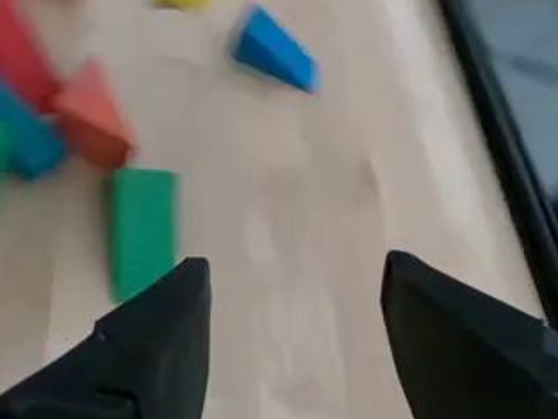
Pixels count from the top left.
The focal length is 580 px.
Input: Checking: how far is the spot at pixel (213, 36) from my camera right now? Roughly is fine.
Output: Around 364 millimeters
Input: Checking: how far is the spot at pixel (548, 25) from my camera right now? Roughly is fine.
Output: Around 2692 millimeters
Input: Checking: how far is the spot at pixel (43, 73) from my camera right now? Roughly is fine.
Output: Around 279 millimeters
